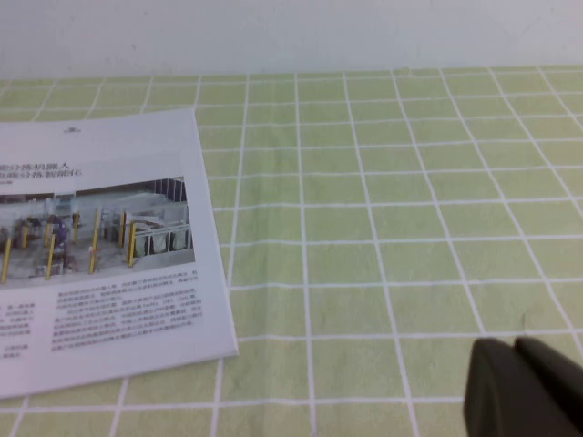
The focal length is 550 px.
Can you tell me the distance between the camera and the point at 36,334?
0.314 meters

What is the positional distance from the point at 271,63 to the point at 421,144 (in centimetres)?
18.6

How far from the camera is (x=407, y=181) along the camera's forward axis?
41.9cm

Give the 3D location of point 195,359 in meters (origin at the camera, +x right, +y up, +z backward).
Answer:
(-0.051, -0.069, -0.298)

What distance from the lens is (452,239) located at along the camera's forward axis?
369 millimetres

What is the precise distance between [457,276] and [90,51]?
41.5 cm

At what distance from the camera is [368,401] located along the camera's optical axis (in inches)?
10.98

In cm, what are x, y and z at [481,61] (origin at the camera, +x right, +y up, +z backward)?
(19.0, 16.9, -55.5)

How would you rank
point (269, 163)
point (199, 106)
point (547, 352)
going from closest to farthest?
point (547, 352) → point (269, 163) → point (199, 106)

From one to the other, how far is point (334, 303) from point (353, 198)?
0.103 meters

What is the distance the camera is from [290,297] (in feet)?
1.088

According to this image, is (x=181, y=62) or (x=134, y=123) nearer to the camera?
(x=134, y=123)

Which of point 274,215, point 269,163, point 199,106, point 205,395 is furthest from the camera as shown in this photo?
point 199,106

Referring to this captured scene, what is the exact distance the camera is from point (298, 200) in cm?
40.2

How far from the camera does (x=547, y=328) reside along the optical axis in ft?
1.028

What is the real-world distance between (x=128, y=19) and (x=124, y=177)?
0.189 metres

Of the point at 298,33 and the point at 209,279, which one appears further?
the point at 298,33

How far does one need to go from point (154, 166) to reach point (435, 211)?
0.219 meters

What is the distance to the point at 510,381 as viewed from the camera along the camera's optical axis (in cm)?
9.5

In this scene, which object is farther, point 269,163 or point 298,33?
point 298,33

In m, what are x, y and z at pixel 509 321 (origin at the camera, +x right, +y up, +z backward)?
(0.125, -0.052, -0.317)

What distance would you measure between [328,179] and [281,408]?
0.646ft

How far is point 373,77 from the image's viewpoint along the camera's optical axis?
548 millimetres
